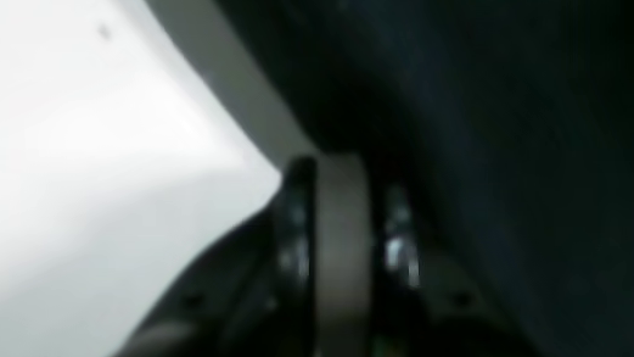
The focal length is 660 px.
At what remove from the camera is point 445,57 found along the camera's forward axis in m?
0.13

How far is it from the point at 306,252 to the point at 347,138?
37 millimetres

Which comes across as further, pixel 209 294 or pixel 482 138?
pixel 482 138

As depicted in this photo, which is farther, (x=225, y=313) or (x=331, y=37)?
(x=331, y=37)

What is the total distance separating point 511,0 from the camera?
135 mm

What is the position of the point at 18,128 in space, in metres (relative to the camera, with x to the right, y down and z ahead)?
(-0.056, -0.009, 0.127)

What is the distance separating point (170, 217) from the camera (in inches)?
5.19

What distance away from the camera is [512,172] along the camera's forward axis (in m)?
0.13

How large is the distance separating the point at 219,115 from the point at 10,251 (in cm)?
4.7

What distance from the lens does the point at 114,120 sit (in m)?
0.13

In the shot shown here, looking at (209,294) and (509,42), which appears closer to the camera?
(209,294)

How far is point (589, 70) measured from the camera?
0.455 feet

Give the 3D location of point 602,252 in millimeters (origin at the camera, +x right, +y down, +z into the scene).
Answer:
(61, 16, 138)

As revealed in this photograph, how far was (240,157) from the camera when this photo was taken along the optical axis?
135mm

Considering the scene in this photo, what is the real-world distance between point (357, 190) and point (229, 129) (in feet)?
0.13

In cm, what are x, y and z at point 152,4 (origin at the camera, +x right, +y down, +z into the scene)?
(-3.2, -3.4, 13.3)

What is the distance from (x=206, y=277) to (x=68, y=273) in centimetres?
4.9

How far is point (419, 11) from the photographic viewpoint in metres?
0.13

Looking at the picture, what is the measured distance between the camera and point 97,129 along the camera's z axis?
0.13 m

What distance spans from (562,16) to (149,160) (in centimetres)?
8.9
